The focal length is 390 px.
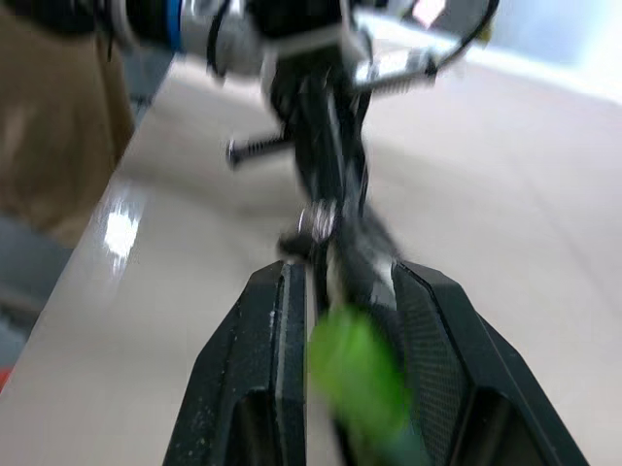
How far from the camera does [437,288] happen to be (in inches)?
3.03

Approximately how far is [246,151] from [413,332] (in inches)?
6.59

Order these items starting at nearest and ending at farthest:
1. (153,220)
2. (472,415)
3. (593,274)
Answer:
(472,415), (153,220), (593,274)

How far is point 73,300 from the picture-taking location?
0.202m

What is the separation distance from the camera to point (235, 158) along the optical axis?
223 millimetres

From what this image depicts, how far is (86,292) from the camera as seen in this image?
0.207 m

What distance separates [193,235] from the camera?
253mm

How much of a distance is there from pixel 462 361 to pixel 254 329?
0.035m

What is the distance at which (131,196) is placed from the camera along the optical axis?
262 millimetres

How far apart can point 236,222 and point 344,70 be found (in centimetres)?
12.5

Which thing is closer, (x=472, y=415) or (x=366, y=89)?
(x=472, y=415)

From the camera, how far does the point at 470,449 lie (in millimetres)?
63

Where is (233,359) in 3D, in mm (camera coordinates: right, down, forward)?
(-12, 21, 63)

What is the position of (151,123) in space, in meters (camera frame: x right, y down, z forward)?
(-0.132, -0.094, 0.328)

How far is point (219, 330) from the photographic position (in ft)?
0.230

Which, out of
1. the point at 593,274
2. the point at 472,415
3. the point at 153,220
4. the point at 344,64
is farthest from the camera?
the point at 593,274

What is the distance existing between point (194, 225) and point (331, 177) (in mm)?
123

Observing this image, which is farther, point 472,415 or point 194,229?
point 194,229

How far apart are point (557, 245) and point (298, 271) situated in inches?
14.06

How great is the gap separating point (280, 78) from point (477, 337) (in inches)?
6.78

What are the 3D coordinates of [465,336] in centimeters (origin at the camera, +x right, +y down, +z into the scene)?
(2.8, 1.8, 6.6)

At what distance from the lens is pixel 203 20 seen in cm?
26.3

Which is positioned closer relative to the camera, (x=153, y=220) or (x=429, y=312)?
(x=429, y=312)
